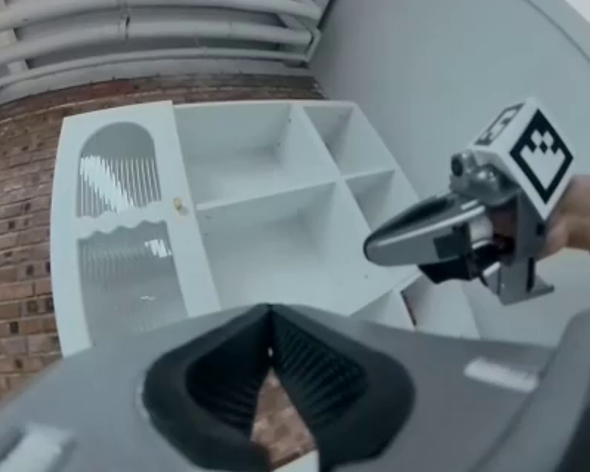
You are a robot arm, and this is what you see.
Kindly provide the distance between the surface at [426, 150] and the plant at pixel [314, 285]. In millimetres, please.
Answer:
not in view
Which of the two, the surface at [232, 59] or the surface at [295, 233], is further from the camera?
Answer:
the surface at [232, 59]
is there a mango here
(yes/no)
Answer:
no
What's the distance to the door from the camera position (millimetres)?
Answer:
349 millimetres
